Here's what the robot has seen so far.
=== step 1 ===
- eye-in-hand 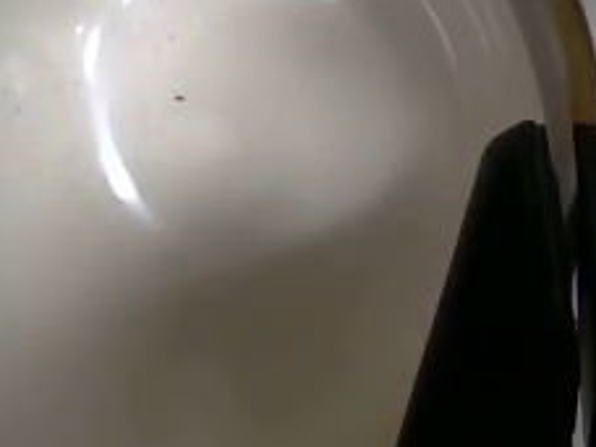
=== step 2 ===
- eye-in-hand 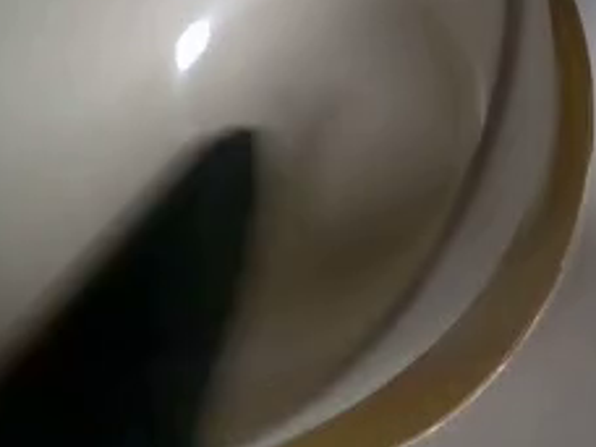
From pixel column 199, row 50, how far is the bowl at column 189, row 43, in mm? 3
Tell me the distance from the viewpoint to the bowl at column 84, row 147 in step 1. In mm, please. 190
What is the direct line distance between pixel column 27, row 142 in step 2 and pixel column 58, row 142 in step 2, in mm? 6
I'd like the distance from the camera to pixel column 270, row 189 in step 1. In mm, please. 183
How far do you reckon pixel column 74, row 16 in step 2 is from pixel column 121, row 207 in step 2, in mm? 41
